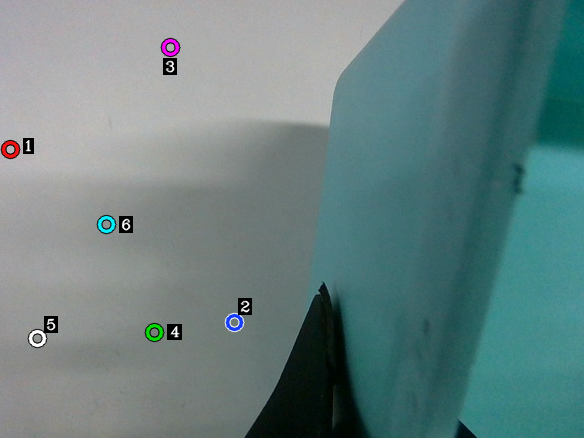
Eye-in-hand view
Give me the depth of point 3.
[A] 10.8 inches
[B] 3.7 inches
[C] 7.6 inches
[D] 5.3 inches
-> C
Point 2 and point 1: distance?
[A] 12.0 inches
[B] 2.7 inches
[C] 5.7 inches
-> C
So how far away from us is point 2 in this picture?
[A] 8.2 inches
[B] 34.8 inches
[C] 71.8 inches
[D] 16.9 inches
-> A
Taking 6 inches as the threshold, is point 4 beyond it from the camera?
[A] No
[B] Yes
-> B
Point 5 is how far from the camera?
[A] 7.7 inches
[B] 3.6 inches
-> A
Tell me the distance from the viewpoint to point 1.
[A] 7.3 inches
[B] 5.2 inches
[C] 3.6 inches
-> A
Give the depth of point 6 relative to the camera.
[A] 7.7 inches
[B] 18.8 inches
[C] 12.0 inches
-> A
